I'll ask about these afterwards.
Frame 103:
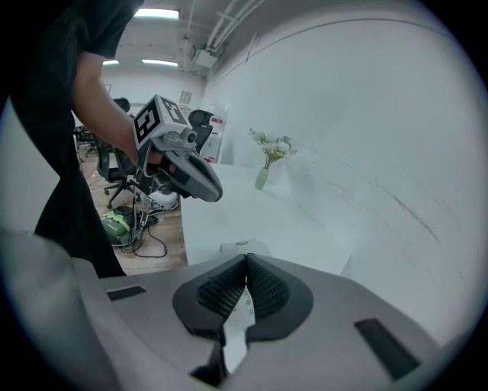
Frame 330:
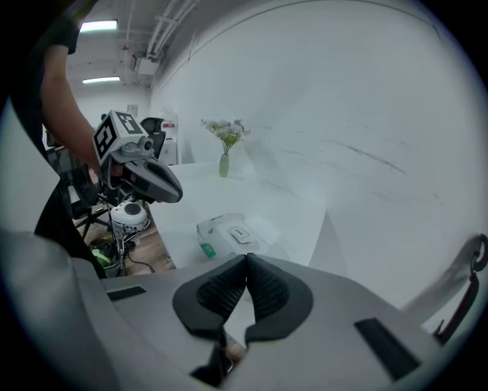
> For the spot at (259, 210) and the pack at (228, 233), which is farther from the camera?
Seen from the camera, of the spot at (259, 210) and the pack at (228, 233) the further one is the spot at (259, 210).
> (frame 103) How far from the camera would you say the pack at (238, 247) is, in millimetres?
The pack at (238, 247) has a depth from the camera of 268 millimetres.
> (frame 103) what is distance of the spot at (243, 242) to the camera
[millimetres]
Relative to the camera, the spot at (243, 242) sits at a depth of 285 millimetres.
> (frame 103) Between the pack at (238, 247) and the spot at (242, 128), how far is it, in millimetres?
Between the spot at (242, 128) and the pack at (238, 247), the distance is 1451 millimetres.
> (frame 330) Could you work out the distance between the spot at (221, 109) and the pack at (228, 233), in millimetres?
The vector from the spot at (221, 109) to the pack at (228, 233) has a length of 1091 millimetres.
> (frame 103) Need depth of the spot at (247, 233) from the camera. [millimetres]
The spot at (247, 233) appears at a camera distance of 383 millimetres.
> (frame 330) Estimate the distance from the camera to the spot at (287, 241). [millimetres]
The distance between the camera and the spot at (287, 241) comes out to 316 millimetres.
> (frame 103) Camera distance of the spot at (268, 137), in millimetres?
The distance between the camera and the spot at (268, 137) comes out to 528 millimetres.
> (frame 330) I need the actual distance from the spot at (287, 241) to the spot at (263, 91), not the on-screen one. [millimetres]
The spot at (287, 241) and the spot at (263, 91) sit about 872 millimetres from each other.
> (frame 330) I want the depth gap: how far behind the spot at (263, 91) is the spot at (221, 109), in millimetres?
The spot at (221, 109) sits deeper in the scene than the spot at (263, 91), by 284 millimetres.
